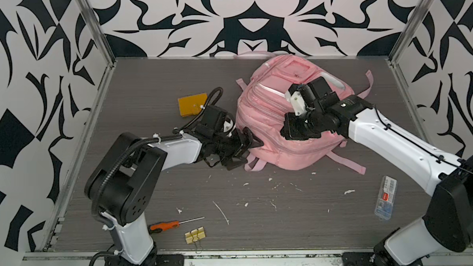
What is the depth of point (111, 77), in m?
1.22
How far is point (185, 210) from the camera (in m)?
0.86
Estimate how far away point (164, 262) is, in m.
0.76
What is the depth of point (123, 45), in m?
1.24
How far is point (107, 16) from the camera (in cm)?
113.0
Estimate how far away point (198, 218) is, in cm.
83.5
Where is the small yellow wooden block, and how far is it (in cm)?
(192, 236), 78.6 cm
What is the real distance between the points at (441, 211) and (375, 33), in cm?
88.7
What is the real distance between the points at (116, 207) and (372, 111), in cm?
48.9
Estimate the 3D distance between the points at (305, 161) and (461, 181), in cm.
42.5
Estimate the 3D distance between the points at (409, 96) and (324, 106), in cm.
71.9
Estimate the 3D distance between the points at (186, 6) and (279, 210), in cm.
76.4
